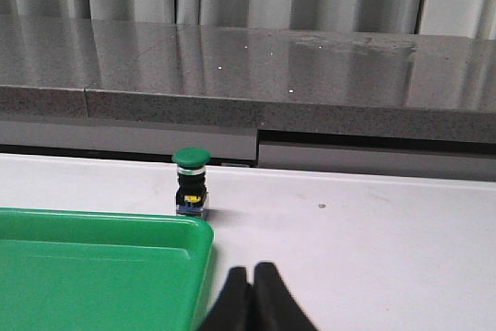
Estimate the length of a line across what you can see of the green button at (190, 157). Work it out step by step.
True span ≈ 3.7 cm
Edge pixels: (172, 157), (209, 157)
Span in the image = 209 - 172 = 37 px
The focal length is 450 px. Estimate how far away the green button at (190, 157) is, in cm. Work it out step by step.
Distance from the camera = focal length · true span / span in the image = 450 · 3.7 / 37 = 45.0 cm
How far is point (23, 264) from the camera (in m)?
0.423
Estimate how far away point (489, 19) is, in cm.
107.3
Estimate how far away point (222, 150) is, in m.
0.618
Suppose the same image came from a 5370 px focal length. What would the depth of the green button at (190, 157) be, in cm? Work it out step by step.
Distance from the camera = focal length · true span / span in the image = 5370 · 3.7 / 37 = 537.0 cm
